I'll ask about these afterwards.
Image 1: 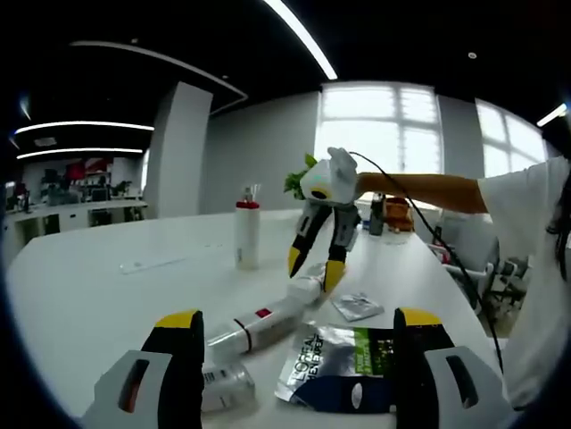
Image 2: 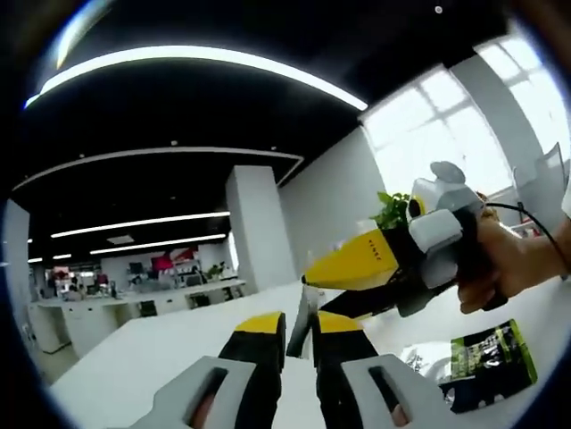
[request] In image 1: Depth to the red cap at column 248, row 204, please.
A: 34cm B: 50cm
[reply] A: 34cm
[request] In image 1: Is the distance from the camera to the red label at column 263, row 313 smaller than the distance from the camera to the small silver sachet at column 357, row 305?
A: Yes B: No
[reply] A: Yes
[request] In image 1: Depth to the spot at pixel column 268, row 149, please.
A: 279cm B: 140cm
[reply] A: 279cm
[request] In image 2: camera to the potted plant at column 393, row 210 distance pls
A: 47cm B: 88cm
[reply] B: 88cm
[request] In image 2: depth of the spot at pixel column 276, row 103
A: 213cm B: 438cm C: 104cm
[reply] A: 213cm
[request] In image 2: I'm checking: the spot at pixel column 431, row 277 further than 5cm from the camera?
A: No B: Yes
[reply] B: Yes
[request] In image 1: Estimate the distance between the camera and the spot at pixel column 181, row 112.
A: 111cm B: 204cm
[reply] B: 204cm
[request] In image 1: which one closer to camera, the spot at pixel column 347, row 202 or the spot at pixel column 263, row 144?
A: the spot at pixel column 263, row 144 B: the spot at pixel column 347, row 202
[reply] B: the spot at pixel column 347, row 202
